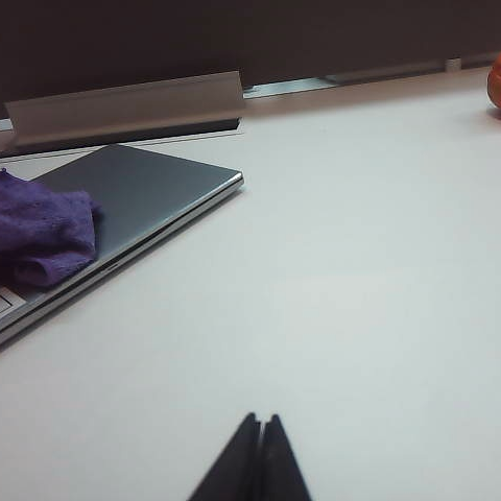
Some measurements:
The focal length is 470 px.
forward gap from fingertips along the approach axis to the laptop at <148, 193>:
36.6 cm
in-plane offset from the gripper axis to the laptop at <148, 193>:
Left by 15.8 cm, down by 11.8 cm
